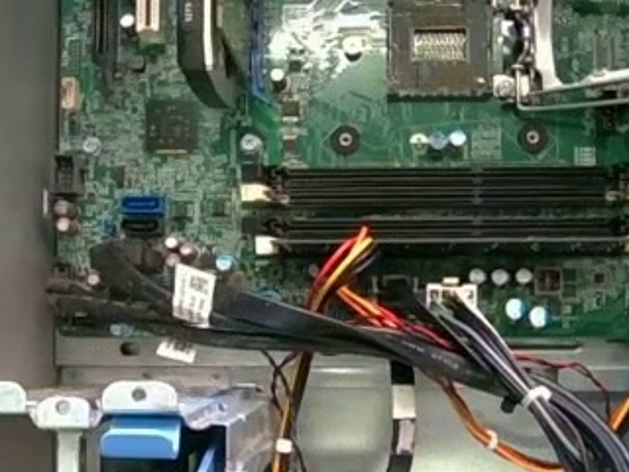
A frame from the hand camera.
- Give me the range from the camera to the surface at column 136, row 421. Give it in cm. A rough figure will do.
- Around 17 cm
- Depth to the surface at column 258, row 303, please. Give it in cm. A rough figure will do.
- Around 24 cm
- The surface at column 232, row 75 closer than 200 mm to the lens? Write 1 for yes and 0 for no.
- 0
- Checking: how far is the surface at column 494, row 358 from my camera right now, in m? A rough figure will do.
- Around 0.25 m
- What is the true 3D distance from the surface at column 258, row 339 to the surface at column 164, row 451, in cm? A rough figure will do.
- Around 8 cm
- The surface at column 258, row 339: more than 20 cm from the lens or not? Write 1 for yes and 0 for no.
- 1
